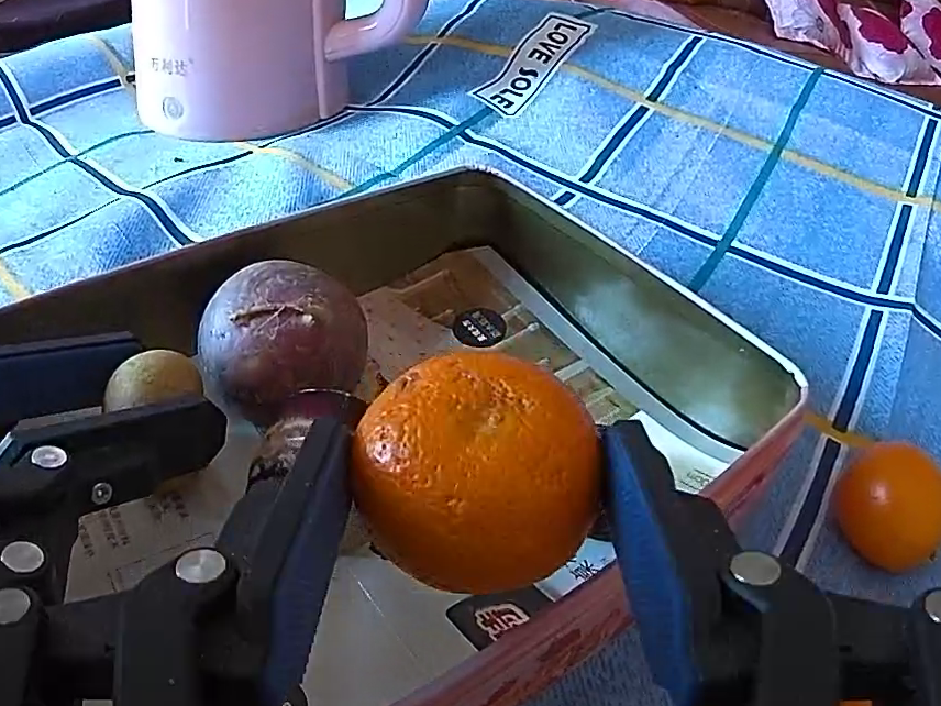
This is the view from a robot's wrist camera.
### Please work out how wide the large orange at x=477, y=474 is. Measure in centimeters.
4.2 cm.

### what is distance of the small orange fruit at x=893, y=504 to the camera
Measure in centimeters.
15.2 cm.

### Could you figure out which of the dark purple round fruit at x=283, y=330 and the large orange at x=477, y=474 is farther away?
The dark purple round fruit.

